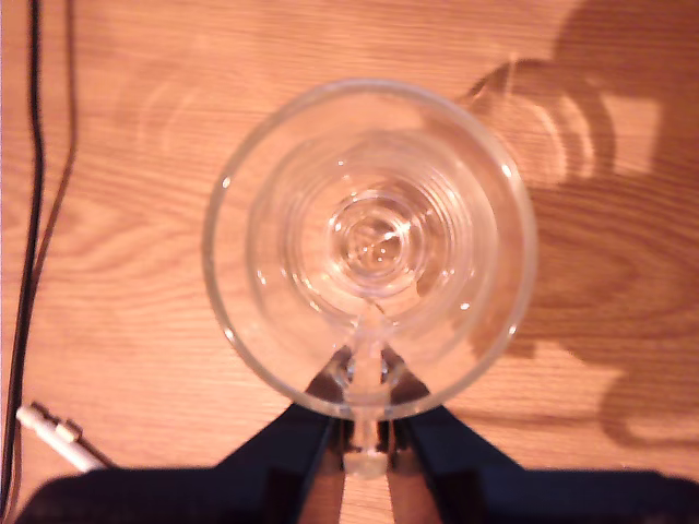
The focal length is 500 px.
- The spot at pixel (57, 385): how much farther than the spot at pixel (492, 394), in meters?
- About 0.044 m
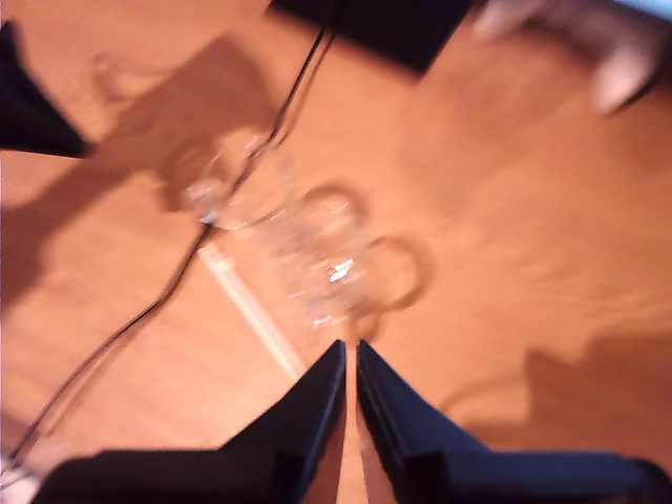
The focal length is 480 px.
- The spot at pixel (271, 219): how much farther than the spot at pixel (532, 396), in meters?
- About 0.069 m
